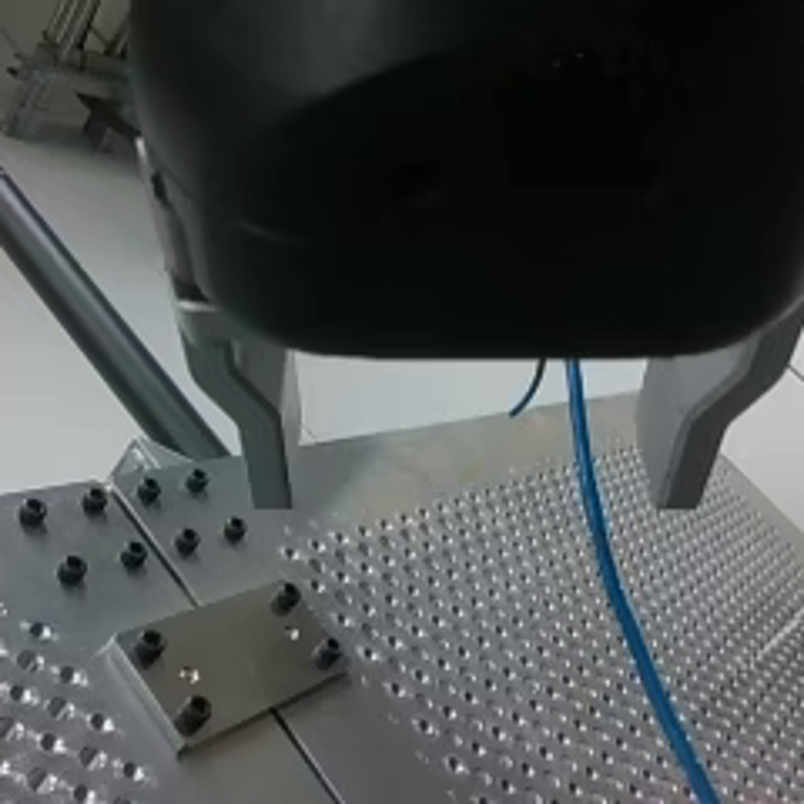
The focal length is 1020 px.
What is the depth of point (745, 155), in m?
0.076
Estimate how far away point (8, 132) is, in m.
2.084
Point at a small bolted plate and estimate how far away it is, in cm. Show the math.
Pixel: (242, 654)
Edges: (208, 606), (260, 715)
Span in the image = sqrt((260 - 208)^2 + (715 - 606)^2) = 121 px
Physical span ≈ 4.9 cm
Distance = focal length * physical span / span in the image = 1020 * 4.9 / 121 = 41.3 cm
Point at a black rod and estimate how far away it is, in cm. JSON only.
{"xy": [172, 427], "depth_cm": 54.8}
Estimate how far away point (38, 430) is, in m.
1.562
